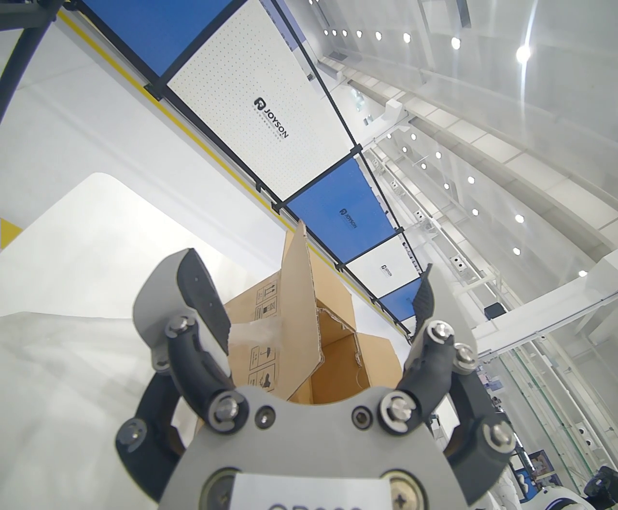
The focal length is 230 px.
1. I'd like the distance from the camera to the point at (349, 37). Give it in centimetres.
1001.1 cm
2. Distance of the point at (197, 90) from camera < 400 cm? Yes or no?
Yes
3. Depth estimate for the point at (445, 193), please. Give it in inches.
375.6 in
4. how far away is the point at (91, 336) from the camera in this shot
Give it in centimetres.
27.0 cm
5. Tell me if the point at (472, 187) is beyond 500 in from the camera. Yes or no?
No
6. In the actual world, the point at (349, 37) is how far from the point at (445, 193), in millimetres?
8348 mm
